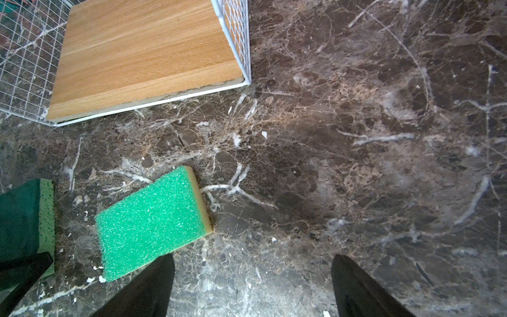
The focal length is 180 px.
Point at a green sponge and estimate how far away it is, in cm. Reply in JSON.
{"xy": [159, 219], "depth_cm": 17.8}
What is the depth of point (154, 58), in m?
0.23
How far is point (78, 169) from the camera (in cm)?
24.4
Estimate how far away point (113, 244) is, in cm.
18.5
